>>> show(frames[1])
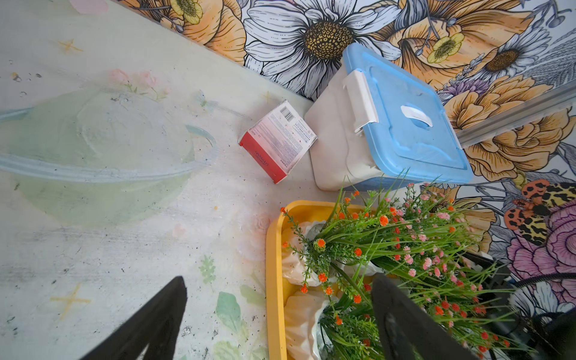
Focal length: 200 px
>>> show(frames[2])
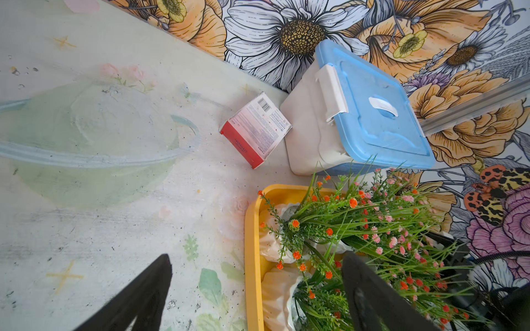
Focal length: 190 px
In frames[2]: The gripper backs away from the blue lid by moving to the left.
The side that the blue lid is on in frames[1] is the right.
